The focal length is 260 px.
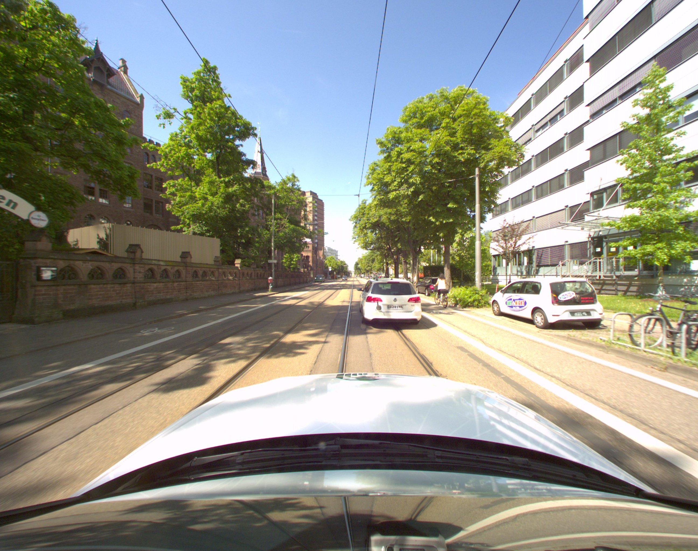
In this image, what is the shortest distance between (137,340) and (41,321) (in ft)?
15.0

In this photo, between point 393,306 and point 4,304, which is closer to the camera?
point 393,306

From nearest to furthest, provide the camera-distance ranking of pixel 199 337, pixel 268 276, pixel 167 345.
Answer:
pixel 167 345 → pixel 199 337 → pixel 268 276

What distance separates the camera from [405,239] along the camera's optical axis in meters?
27.2

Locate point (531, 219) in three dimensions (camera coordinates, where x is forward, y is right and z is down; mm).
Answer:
(26903, 18333, -5507)

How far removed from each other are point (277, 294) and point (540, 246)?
25.4 m

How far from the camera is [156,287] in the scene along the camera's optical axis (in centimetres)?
1296

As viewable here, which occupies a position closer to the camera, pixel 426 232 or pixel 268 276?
pixel 426 232

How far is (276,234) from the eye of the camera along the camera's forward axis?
119 feet

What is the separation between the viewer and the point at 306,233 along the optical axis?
120 feet

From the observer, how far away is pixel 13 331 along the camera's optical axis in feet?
23.0

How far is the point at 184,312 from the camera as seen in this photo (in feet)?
36.4

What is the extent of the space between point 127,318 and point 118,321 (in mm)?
518

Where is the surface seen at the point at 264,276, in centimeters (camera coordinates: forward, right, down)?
(2895, -994, 25)

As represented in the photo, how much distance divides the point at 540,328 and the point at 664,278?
1301cm

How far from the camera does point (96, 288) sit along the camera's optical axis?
32.6 ft

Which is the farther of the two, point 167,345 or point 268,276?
point 268,276

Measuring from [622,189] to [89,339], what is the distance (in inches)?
818

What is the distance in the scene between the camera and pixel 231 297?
57.5 feet

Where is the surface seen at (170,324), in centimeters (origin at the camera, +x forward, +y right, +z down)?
(851, -597, 164)

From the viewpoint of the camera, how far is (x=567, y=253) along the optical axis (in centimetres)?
2240

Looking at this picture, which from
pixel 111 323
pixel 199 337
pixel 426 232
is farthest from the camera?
pixel 426 232

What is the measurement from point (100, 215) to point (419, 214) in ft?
117
